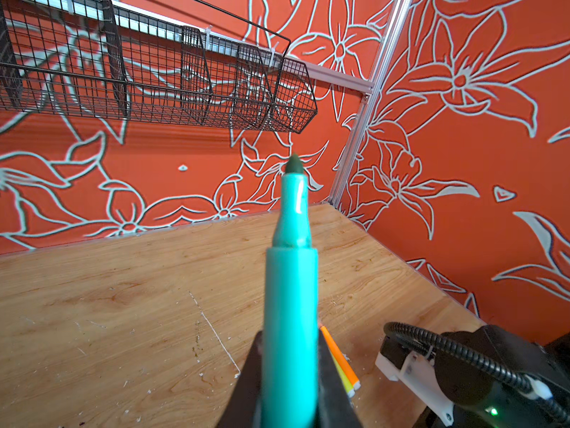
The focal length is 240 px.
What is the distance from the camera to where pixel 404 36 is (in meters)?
0.69

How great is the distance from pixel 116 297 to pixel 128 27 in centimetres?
40.9

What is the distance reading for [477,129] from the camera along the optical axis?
0.59 m

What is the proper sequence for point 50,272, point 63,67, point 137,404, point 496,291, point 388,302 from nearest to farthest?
point 137,404, point 63,67, point 50,272, point 388,302, point 496,291

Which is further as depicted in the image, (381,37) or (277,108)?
(381,37)

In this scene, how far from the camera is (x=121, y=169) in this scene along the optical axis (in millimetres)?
490

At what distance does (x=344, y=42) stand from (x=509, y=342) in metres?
0.70

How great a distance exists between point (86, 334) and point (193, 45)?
47.5 centimetres

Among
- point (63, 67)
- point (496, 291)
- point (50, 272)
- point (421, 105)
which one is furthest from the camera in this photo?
point (421, 105)

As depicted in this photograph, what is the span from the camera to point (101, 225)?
519 mm

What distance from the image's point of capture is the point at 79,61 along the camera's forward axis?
0.37 metres

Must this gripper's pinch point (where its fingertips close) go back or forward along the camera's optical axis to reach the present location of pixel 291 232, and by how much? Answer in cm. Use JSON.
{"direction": "back", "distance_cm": 3.3}

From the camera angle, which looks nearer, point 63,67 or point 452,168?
point 63,67

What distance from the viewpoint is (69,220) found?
0.48 metres

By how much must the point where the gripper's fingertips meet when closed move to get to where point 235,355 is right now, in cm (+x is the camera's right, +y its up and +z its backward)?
(-7.5, -15.7, -28.4)

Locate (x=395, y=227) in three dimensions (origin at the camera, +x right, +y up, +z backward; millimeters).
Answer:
(366, -41, -796)

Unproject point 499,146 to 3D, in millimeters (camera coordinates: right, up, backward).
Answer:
(508, 151, -565)

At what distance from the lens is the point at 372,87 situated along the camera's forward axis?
2.503 ft

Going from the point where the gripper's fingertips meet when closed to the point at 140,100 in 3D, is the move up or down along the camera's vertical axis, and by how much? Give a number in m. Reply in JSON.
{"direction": "up", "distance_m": 0.248}

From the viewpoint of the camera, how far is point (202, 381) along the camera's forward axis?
0.34 meters

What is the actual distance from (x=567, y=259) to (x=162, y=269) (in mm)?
838

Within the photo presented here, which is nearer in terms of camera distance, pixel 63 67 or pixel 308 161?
pixel 63 67

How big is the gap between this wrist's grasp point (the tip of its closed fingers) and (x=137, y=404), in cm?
32.5

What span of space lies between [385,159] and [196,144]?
589mm

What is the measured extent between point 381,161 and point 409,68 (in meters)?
0.26

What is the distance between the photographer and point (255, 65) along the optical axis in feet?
1.73

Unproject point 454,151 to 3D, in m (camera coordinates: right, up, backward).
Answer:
(0.452, 0.156, -0.637)
